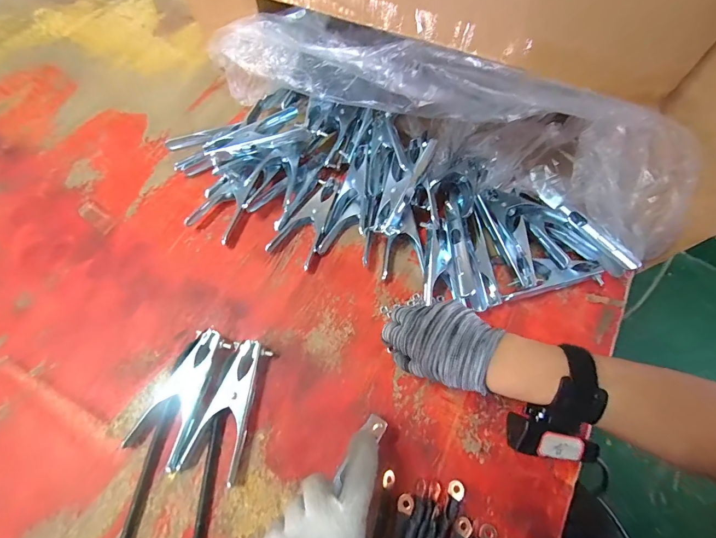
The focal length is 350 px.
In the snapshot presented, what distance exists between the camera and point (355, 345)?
416 mm

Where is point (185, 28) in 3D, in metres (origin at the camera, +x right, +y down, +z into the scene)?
(-0.318, -0.444, 0.616)

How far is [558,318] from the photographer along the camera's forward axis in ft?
1.439

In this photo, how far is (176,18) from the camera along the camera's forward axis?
2.051ft

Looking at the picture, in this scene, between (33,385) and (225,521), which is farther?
(33,385)

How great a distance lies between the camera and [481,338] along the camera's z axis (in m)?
0.322

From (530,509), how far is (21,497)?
19.89 inches

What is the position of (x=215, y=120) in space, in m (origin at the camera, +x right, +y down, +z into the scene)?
(-0.227, -0.237, 0.539)

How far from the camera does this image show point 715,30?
0.924 ft

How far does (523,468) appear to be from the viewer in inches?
14.89

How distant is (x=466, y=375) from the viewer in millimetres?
316

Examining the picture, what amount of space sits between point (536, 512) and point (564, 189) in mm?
356

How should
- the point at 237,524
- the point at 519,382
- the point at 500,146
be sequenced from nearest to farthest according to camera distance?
1. the point at 519,382
2. the point at 237,524
3. the point at 500,146

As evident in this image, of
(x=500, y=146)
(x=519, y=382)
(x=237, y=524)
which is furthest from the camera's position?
(x=500, y=146)

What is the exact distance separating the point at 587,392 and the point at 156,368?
432mm

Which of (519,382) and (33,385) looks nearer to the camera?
(519,382)

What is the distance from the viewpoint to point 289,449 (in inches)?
14.57

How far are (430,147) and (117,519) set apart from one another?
52.0cm

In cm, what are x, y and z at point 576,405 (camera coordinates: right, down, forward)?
(18.1, 11.3, 29.8)

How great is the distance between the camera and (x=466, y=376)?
0.316 m

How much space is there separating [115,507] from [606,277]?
609 mm

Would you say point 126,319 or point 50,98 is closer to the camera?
point 126,319

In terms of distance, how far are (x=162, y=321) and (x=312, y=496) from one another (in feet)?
0.852
